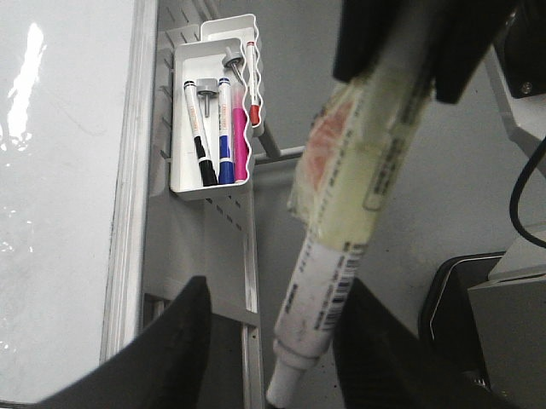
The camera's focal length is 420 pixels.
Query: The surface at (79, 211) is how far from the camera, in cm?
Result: 25.7 centimeters
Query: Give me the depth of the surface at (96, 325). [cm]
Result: 24.0 centimeters
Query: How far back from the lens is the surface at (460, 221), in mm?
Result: 1049 millimeters
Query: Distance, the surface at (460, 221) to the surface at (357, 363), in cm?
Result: 105.6 centimeters
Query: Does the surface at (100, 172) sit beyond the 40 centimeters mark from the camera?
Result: No
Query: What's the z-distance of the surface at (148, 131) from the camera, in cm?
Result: 30.2 centimeters
